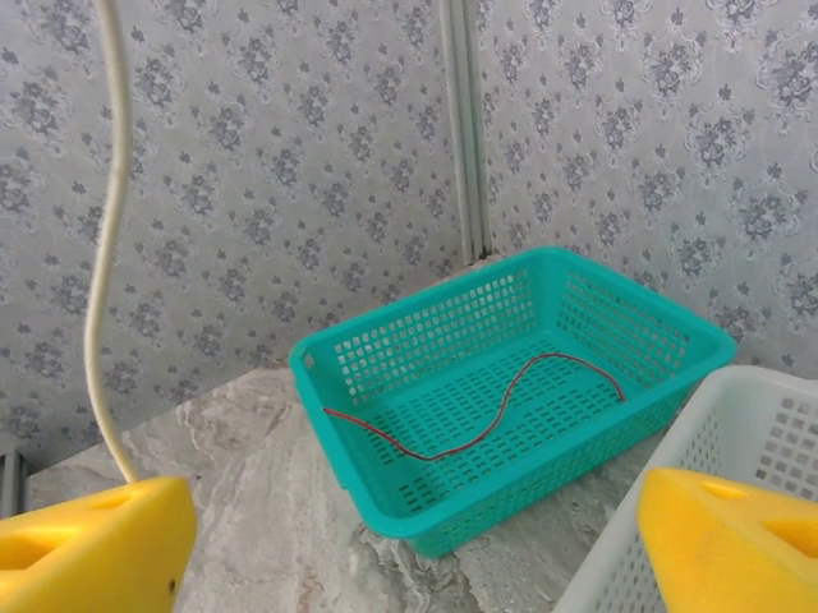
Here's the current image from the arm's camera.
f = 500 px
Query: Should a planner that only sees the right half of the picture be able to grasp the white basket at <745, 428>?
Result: yes
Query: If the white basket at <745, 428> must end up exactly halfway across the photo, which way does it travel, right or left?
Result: left
